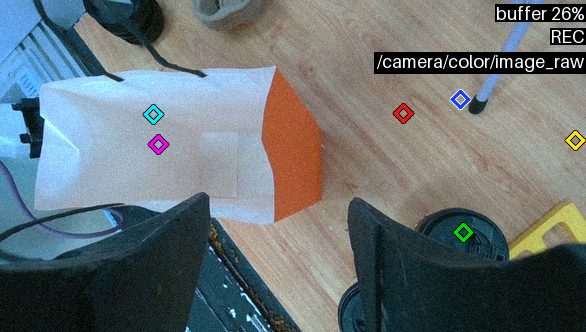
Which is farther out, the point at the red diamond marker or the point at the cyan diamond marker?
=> the point at the red diamond marker
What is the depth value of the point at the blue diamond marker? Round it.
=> 0.42 m
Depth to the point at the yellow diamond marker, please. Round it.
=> 0.39 m
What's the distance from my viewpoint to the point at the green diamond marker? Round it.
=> 0.31 m
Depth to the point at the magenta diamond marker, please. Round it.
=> 0.26 m
